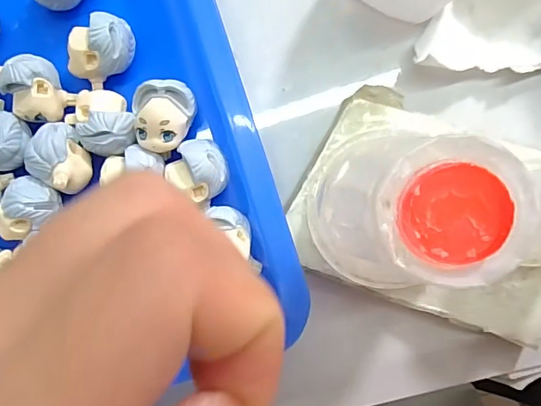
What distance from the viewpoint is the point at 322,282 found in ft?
0.631

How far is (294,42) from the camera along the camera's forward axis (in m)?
0.195

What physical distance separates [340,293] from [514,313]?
6.2 centimetres

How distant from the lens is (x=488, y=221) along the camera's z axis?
0.128 meters

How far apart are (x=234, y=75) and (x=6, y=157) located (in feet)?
0.309

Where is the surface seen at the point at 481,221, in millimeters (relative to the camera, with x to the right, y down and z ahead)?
(54, 5, 129)

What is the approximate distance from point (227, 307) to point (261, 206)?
0.105 m

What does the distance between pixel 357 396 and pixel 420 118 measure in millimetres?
114

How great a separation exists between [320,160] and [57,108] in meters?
0.106

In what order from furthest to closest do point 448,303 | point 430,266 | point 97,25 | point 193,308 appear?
point 448,303 > point 97,25 > point 430,266 > point 193,308

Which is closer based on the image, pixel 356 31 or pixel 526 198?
pixel 526 198

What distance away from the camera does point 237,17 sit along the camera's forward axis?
7.59 inches

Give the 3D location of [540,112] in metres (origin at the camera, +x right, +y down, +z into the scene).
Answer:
(0.103, -0.035, 0.197)

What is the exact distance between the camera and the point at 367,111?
0.185 metres

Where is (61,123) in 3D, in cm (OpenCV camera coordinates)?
(-8.3, -3.2, 17.1)

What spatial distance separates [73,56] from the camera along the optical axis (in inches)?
6.62

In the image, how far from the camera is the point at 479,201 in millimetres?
129

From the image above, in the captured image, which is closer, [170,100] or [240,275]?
[240,275]

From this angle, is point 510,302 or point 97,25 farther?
point 510,302

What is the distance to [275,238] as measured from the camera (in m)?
0.167

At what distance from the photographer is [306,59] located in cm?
19.5

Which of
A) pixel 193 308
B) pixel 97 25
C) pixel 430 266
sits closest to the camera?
pixel 193 308

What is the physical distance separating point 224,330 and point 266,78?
14.8 cm
